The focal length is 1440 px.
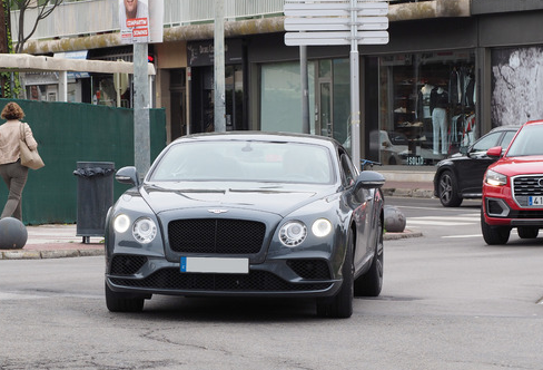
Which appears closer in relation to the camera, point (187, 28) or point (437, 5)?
point (437, 5)

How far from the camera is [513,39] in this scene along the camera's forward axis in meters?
35.6

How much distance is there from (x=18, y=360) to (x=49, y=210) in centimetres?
1539

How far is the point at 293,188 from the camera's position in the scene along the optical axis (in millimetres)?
11037

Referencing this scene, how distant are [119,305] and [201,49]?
3518cm

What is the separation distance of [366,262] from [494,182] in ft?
22.5

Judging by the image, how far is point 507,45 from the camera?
3580 centimetres

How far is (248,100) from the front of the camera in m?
44.7

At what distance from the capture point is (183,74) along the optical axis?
47753mm

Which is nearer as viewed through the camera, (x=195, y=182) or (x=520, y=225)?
(x=195, y=182)

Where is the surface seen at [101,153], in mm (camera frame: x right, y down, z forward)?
(-2919, -545, 24716)

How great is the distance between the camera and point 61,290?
12.6 metres

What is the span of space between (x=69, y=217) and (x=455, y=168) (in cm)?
869

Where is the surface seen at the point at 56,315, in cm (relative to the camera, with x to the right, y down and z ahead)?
(-156, 95, 1043)

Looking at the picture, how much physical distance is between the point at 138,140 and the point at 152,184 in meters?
8.14

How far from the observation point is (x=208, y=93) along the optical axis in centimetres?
4656

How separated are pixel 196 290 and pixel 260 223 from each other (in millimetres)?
663

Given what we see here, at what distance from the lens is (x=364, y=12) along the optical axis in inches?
818

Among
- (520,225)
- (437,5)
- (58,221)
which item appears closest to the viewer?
(520,225)

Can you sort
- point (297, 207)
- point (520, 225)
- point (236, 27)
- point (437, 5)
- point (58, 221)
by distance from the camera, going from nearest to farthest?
point (297, 207) → point (520, 225) → point (58, 221) → point (437, 5) → point (236, 27)

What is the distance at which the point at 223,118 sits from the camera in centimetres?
3095

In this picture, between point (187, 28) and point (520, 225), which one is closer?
point (520, 225)

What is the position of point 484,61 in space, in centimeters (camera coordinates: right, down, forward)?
(538, -310, 3639)
